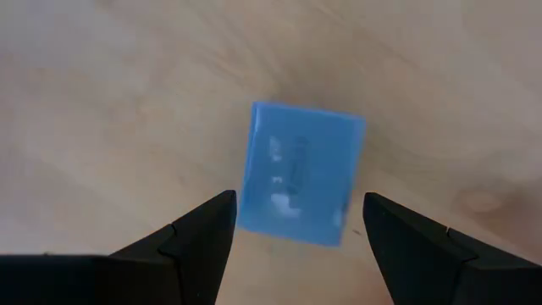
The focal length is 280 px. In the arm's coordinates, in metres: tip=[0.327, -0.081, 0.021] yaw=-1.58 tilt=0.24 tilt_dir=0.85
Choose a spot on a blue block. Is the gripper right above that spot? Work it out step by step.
Blue block: at (301, 173)
Spot straight below the gripper: (299, 202)
Error right in the picture ≈ 0.001 m
Error up in the picture ≈ 0.012 m
Picture right, in the arm's axes = (cos(yaw), sin(yaw)) = (cos(-1.58), sin(-1.58)) = (-0.009, -1.000)
Picture up, in the arm's axes = (-sin(yaw), cos(yaw)) = (1.000, -0.009)
Move = error right × picture right + error up × picture up = 0.001 × (-0.009, -1.000) + 0.012 × (1.000, -0.009) = (0.012, -0.001) m
Target = tip + move = (0.327, -0.081) + (0.012, -0.001) = (0.339, -0.082) m
Length of the move = √(0.012² + (-0.001)²) = 0.012 m
Lined up (within 0.02 m)? 0.012 < 0.02, so yes
